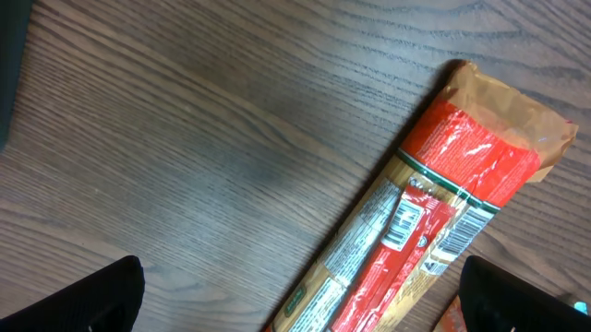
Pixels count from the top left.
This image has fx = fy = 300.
1. What depth does the camera see the spot at pixel 155,284 at? Tell me briefly.
I'd estimate 0.262 metres.
2. Let me know whether the spot at pixel 90,117 is farther from the camera than 0.5 metres.
No.
3. Depth estimate for the spot at pixel 260,146, please. Tell me briefly.
The spot at pixel 260,146 sits about 0.217 metres away.
4. What's the depth to the spot at pixel 300,224? Tell me briefly.
0.239 metres or so.
